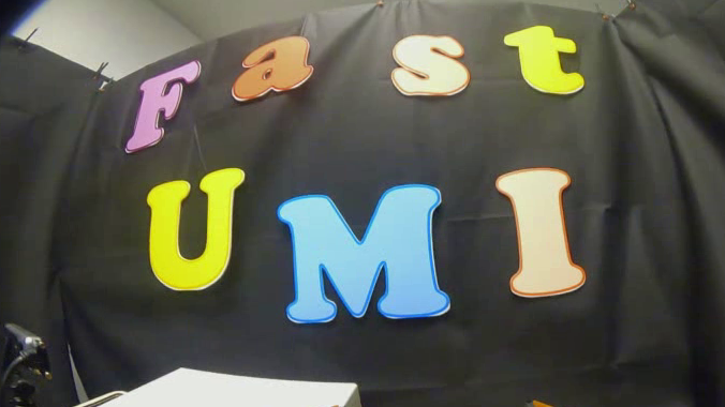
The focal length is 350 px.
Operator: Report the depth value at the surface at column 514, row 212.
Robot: ~645 mm.
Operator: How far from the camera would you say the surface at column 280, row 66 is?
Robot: ~819 mm.
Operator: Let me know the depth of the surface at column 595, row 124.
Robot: ~654 mm.
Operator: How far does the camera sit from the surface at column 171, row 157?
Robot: ~812 mm.
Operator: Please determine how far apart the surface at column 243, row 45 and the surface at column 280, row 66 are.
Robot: ~203 mm.
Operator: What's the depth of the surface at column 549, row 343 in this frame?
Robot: ~552 mm.
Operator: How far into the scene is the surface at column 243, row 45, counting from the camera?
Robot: ~877 mm.
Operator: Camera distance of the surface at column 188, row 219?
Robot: ~759 mm.
